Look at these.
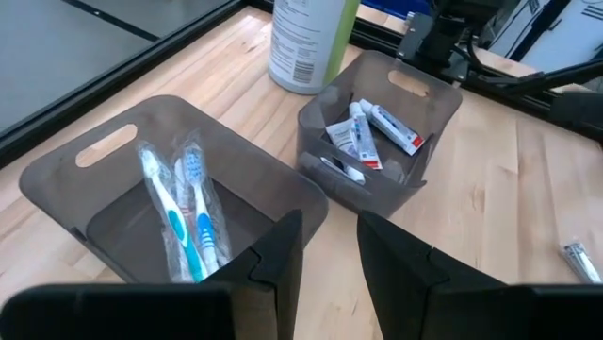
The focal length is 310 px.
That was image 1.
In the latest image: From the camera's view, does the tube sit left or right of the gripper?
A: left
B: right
B
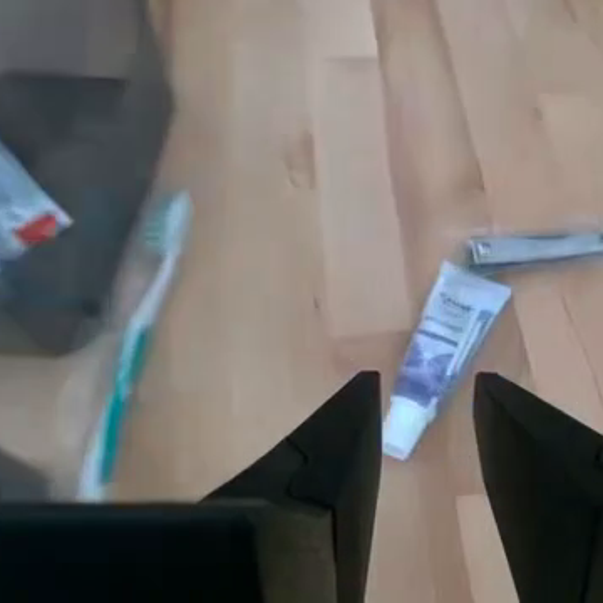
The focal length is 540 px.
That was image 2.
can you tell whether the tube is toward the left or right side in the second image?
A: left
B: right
B
